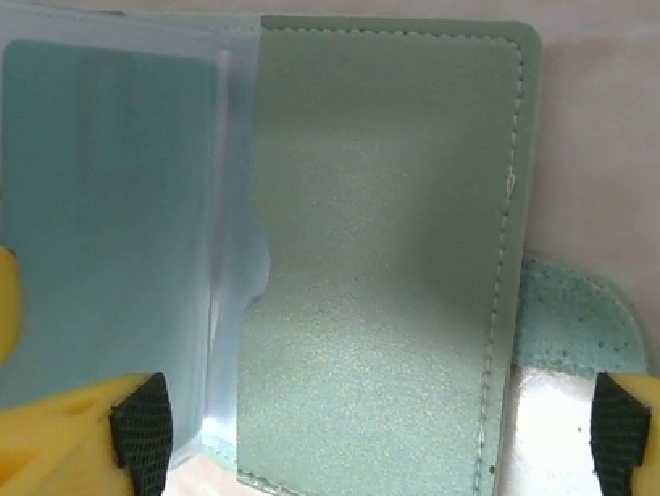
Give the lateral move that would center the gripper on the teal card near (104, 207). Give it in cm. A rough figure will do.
5 left
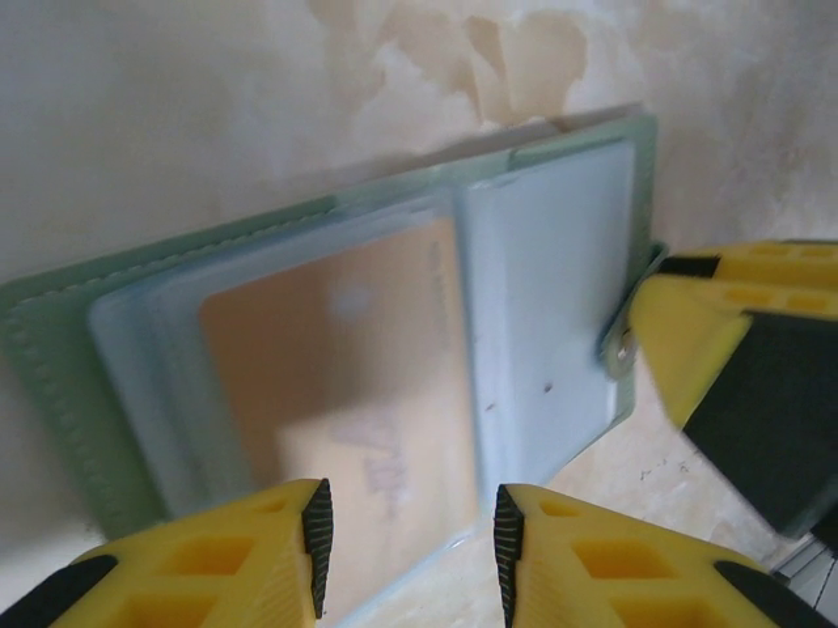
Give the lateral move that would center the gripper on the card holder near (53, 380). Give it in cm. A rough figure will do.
6 left
